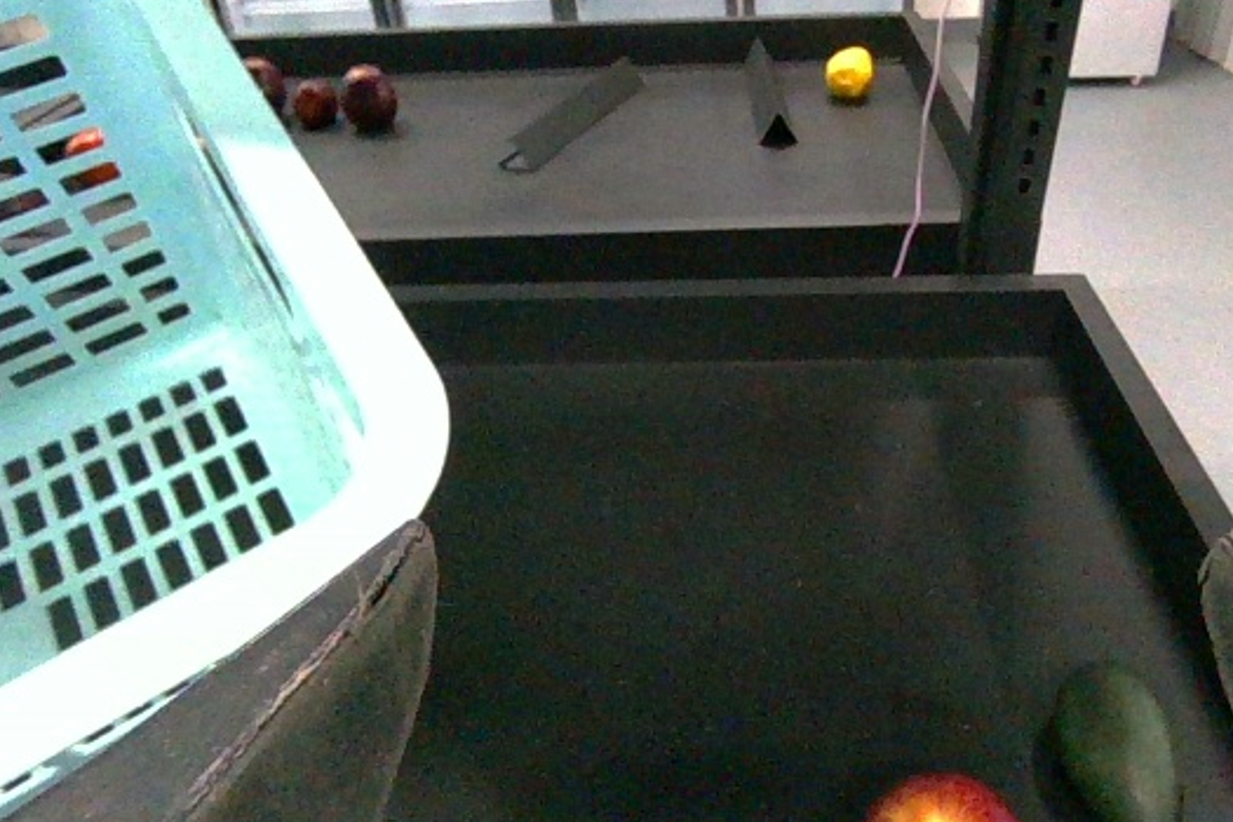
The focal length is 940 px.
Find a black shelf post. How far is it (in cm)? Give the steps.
Location: (1036, 12)
Edges: (990, 14), (1075, 31)
Apparent size = √((1075 − 990)² + (31 − 14)²) = 87 px
Actual size ≈ 6.5 cm
Depth = focal length × actual size / apparent size = 940 × 6.5 / 87 = 70.2 cm
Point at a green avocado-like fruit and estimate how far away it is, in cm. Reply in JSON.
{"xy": [1119, 759], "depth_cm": 45.6}
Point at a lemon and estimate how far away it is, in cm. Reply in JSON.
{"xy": [853, 69], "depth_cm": 133.0}
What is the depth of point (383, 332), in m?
0.201
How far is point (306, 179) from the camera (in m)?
0.231
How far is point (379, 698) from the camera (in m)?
0.085
